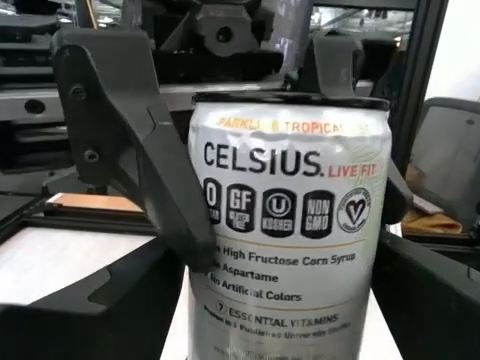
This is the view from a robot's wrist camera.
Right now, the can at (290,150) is 1.9 in from the gripper tips.
